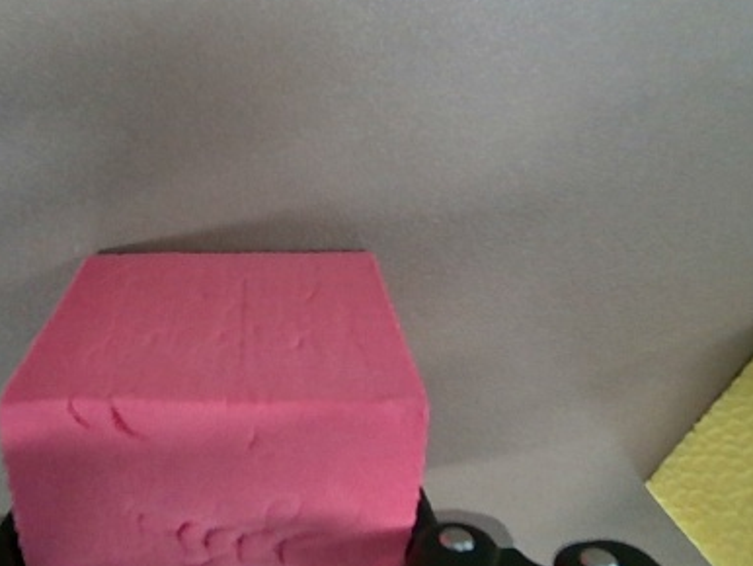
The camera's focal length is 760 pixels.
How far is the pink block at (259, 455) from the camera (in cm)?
10.9
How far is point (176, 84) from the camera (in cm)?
15.5
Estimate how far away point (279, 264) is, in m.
0.158
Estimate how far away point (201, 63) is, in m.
0.154
